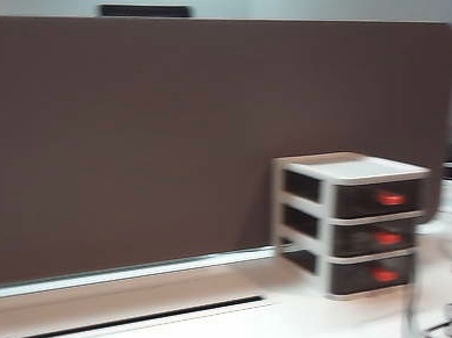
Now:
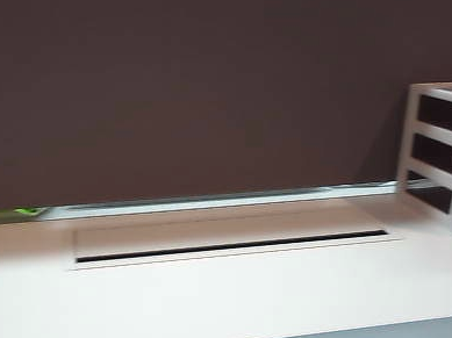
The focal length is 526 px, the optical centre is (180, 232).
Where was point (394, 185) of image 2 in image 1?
[270, 249]
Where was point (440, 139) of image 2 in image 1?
[302, 209]
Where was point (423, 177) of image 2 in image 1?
[293, 241]
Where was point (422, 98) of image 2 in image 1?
[283, 171]
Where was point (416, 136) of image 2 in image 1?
[283, 205]
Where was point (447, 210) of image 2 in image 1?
[316, 273]
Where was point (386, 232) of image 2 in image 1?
[261, 298]
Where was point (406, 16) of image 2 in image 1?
[264, 100]
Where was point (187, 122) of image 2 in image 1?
[67, 201]
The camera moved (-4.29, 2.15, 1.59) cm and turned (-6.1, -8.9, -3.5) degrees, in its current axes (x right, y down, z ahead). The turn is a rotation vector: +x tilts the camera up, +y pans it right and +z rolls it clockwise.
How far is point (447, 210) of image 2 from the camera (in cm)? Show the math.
Match in image 1: (316, 273)
Lens distortion: small
With the camera's turn undone = (316, 273) rotated by (6.1, 8.9, 3.5) degrees = (406, 229)
Shift in x = 406 - 447 = -41 px
Pixels from centre = 406 - 180 = 226 px
Depth = (focal length × move right - pixels from centre × move ahead) / shift = (526 × (-4.29) - 226 × 1.59) / (-41) = (-2256.54 - 359.34) / (-41) = -2615.88 / (-41) = 63.8 cm
